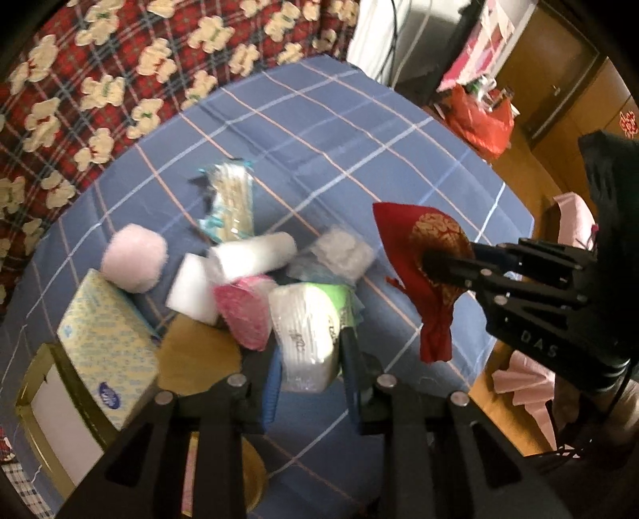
Which is closer to where the photo was taken from, the spot at (198,266) or the spot at (191,151)? Format: JSON -> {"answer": "spot at (198,266)"}
camera distance: the spot at (393,363) less than the spot at (177,120)? Format: JSON -> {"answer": true}
Between the spot at (191,151) and the spot at (177,120), how far is it (mm)? Format: JSON -> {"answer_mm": 101}
Work out how far the spot at (439,91) is from the camera's viewpoint. [mm] Format: JSON -> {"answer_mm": 582}
What's the depth to the spot at (372,190) (mm)? Format: JSON -> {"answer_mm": 283}
Estimate, in the real 3D scene, the distance from the spot at (516,207) to the spot at (198,266). [mm] Format: JSON -> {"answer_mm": 502}
Depth of the spot at (516,207) from the viewer (mm)? Format: JSON -> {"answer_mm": 317}
